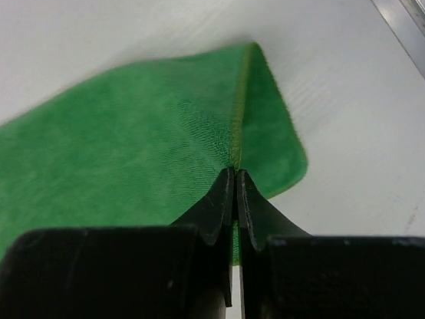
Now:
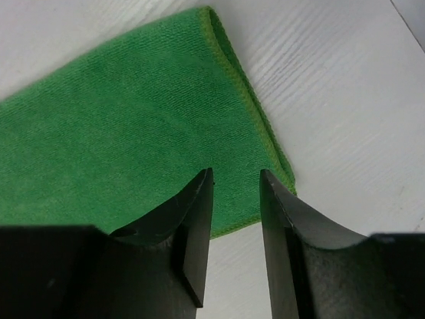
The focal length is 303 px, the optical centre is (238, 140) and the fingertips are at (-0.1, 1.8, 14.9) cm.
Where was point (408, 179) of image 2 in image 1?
[403, 170]
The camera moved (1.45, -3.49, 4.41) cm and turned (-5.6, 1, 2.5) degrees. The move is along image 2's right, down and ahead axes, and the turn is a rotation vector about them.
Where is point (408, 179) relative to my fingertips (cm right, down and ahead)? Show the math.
Match in image 1: (403, 170)
Lens distortion: small
With the camera's turn undone = (403, 170) rotated by (5.6, -1, -2.5) degrees = (396, 133)
Parallax in y = 133 - 179 = -46 px
Pixels from centre = 133 - 140 = -7 px
Depth = (focal length * move down - pixels from centre * move ahead) / parallax = (303 * (-3.49) - (-7) * 4.41) / (-46) = (-1057.47 - (-30.87)) / (-46) = -1026.6 / (-46) = 22.3 cm
Right of the camera = (x - centre x) * depth / focal length = (408 - 238) * 22.3 / 303 = 12.5 cm
Down from the camera = (y - centre y) * depth / focal length = (179 - 140) * 22.3 / 303 = 2.9 cm
Offset = (right, down, depth) - fingertips = (12.5, 2.9, 22.3) - (-0.1, 1.8, 14.9) = (12.6, 1.1, 7.4) cm
Between the fingers? no
